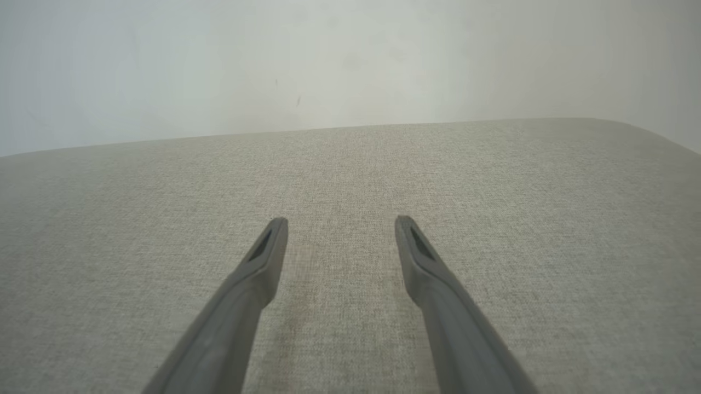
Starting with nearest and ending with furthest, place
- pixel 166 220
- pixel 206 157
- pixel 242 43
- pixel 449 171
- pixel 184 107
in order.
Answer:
pixel 166 220 → pixel 449 171 → pixel 206 157 → pixel 242 43 → pixel 184 107

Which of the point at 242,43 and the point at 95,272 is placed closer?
the point at 95,272

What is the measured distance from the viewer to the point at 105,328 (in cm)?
12.1

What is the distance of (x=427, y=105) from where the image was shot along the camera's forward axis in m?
0.48

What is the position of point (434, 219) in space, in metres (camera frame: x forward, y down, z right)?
(0.167, 0.001, 0.050)

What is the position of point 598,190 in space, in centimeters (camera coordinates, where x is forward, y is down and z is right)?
(19.0, -2.1, 17.9)

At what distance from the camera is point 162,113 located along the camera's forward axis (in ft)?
1.67

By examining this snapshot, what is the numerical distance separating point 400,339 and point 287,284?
2.35 inches

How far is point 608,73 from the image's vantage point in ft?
1.42

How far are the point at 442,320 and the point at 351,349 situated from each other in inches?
2.19

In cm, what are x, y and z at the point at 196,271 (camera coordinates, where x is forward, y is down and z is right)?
(14.4, 2.9, -8.5)

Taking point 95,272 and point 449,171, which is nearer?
point 95,272

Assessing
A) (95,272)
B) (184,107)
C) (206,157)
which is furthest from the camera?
(184,107)

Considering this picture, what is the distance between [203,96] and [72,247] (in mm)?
417

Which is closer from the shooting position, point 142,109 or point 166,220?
point 166,220

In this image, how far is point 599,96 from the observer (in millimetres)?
455

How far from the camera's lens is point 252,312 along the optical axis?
0.247ft

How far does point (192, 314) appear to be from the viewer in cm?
12.4

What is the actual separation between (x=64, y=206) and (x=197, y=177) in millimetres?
104

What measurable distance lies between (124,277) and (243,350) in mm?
125

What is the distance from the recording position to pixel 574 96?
0.46 meters

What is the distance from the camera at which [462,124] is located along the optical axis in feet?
1.05

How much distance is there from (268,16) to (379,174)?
38.2 cm
